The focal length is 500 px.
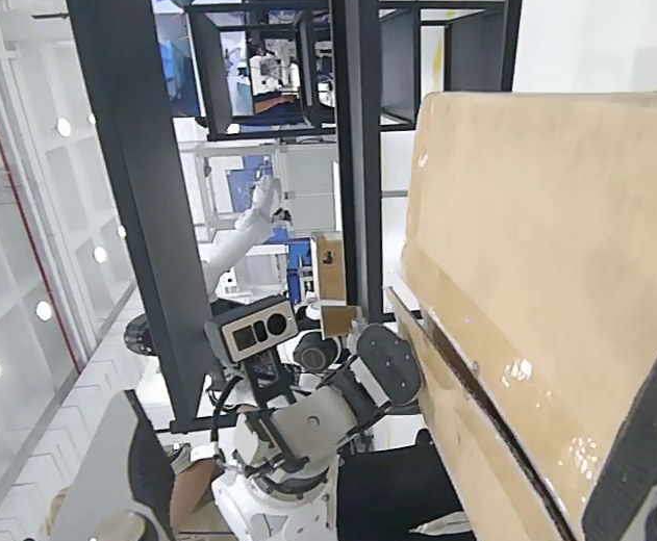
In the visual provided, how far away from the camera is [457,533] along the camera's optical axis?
0.871 meters

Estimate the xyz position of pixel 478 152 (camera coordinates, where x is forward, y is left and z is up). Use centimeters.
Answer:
(20.5, -6.0, 4.7)

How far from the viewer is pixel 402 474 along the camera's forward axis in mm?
915

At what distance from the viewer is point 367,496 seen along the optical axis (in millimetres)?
898

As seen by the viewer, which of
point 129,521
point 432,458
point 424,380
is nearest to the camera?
point 129,521

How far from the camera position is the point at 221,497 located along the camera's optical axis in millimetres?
459

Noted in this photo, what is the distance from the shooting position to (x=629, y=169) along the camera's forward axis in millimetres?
113

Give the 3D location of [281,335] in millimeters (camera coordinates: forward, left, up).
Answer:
(402, 37, -55)

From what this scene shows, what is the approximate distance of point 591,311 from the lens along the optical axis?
0.125m

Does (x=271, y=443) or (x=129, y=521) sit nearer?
(x=129, y=521)

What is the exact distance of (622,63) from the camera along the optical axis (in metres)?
0.367

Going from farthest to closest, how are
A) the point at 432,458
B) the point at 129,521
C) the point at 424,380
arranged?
the point at 432,458, the point at 424,380, the point at 129,521

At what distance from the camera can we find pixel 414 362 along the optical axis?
328 millimetres

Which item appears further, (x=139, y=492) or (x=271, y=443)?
(x=271, y=443)

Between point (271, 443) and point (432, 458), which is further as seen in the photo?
point (432, 458)

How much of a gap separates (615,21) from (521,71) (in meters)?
0.187

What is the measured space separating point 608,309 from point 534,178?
0.187ft

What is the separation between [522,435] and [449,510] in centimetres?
84.3

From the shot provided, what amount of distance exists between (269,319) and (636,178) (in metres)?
0.320

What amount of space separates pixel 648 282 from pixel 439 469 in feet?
2.985

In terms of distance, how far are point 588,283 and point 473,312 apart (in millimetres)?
79

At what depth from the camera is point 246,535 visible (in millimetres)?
455

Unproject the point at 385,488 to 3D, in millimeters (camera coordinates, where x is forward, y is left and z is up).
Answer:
(902, -101, -414)
